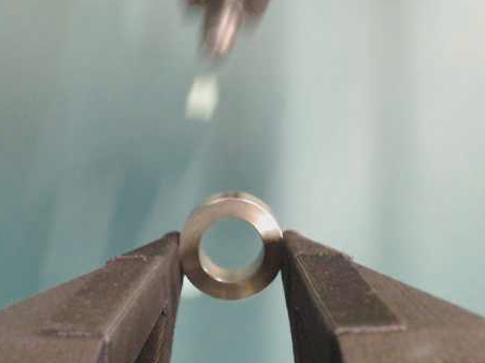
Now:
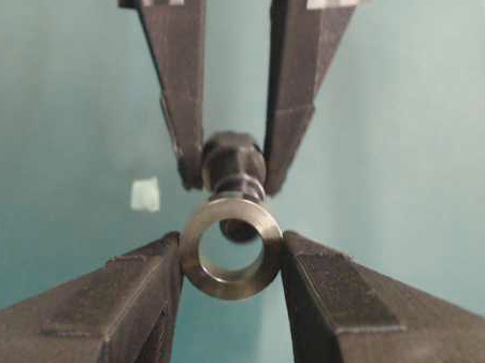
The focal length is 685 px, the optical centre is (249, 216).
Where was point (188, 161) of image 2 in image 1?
moved
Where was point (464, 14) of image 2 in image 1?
out of view
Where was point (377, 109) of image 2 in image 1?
[408, 43]
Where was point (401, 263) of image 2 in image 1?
[427, 178]
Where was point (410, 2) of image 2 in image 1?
out of view
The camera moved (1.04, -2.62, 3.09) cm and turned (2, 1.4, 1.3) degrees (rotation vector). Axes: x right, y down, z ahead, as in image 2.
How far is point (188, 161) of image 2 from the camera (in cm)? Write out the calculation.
In image 1: it moved, so can't triangulate
Depth by eye ≈ 16.8 cm
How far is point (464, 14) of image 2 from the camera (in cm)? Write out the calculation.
In image 1: out of view, so can't triangulate
Depth by eye ≈ 34.4 cm
